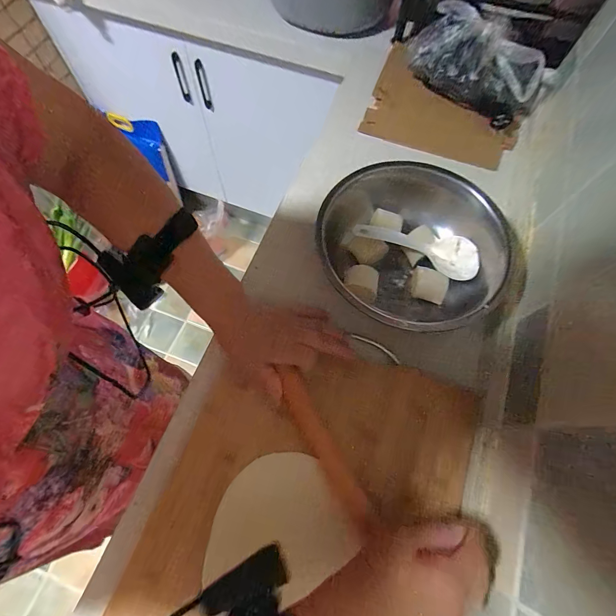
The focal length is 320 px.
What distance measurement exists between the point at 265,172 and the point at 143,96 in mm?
437

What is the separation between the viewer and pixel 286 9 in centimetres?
81.4

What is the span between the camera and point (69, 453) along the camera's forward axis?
1.024 feet

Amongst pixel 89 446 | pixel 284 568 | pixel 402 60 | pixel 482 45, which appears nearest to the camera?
pixel 284 568

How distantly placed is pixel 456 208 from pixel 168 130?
102.6 centimetres

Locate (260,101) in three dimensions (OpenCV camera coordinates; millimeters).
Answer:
(-133, -576, 915)

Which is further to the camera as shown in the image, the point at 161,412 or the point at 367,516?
the point at 161,412

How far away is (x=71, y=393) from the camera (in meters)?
0.31

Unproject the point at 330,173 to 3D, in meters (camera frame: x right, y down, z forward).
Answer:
(0.075, -0.448, 1.099)

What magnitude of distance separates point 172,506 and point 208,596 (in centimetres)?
13.4

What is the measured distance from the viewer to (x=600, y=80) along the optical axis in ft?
1.67

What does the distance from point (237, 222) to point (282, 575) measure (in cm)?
140.8

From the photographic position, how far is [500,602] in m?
0.29

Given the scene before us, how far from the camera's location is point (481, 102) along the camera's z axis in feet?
2.12

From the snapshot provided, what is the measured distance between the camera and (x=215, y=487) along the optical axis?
0.37 meters

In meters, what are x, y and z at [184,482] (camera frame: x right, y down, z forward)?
(-0.144, 0.204, 0.369)

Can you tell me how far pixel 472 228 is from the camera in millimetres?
489

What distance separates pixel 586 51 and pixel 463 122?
0.626 ft

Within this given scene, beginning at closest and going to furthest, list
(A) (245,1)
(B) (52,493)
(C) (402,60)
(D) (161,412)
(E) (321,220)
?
(B) (52,493)
(E) (321,220)
(D) (161,412)
(C) (402,60)
(A) (245,1)

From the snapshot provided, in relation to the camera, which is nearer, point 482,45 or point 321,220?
point 321,220

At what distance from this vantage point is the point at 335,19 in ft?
2.41

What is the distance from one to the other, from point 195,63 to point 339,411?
0.97 m

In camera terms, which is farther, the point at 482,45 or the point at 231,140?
the point at 231,140
